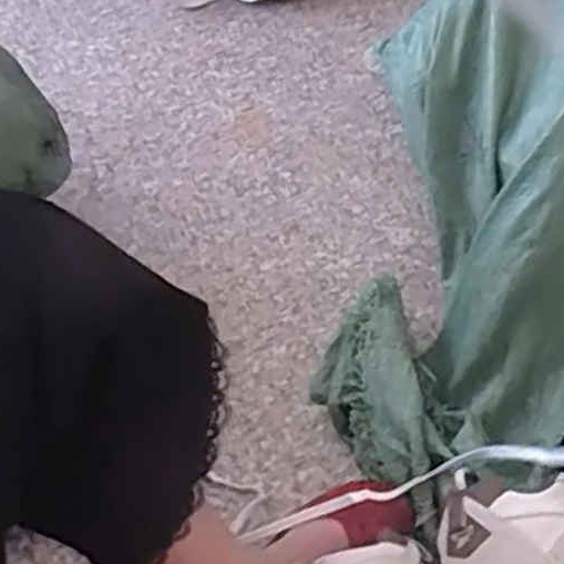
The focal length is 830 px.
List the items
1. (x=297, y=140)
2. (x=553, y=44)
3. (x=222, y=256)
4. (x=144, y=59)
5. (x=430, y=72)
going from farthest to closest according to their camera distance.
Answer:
(x=144, y=59), (x=297, y=140), (x=222, y=256), (x=430, y=72), (x=553, y=44)

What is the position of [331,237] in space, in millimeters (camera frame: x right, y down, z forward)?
(59, -52, 960)

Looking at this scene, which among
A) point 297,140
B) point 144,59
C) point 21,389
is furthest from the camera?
point 144,59

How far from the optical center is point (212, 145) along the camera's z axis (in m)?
1.070

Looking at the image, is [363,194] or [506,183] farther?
[363,194]

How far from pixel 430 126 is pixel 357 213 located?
8.21 inches

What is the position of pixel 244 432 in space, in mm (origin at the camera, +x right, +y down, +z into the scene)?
(-36, 147, 829)

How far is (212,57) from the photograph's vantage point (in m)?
1.183

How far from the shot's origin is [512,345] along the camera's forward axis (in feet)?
2.419

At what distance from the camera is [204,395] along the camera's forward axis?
0.558 meters

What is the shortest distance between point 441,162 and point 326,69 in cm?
40.4

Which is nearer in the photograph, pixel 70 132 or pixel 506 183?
pixel 506 183

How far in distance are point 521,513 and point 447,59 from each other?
1.320 feet

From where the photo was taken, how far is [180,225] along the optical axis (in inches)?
39.17

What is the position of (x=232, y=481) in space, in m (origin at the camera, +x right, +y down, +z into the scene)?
(-0.046, 0.185, 0.793)

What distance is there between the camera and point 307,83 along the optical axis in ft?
3.706

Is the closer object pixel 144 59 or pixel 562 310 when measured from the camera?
pixel 562 310

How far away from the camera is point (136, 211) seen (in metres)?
1.012

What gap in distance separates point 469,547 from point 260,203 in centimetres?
51.3

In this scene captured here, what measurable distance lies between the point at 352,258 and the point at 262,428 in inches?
8.88

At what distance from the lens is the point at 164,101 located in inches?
44.51

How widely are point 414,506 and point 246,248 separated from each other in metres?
0.380

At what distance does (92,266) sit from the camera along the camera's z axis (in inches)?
19.78
